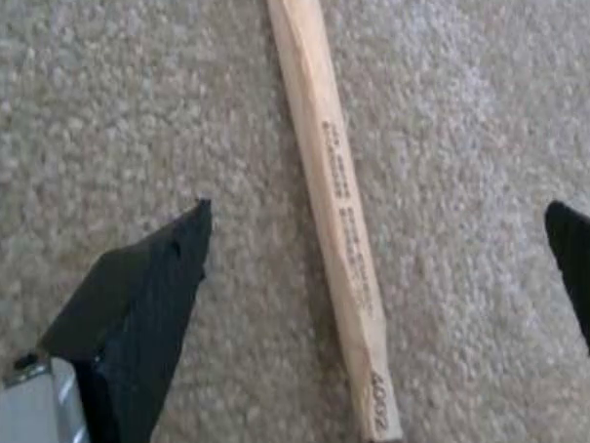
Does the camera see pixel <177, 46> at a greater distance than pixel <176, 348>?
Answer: Yep
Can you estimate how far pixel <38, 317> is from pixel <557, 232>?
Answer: Pixel <38, 317> lies at a distance from pixel <557, 232> of about 129mm.
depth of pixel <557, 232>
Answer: The picture puts pixel <557, 232> at a depth of 118mm.
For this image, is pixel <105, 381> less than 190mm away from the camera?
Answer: Yep
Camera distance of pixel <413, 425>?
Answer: The estimated depth of pixel <413, 425> from the camera is 139mm.
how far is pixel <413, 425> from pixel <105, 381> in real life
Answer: Measured in 3D, the distance from pixel <105, 381> to pixel <413, 425> is 94mm.
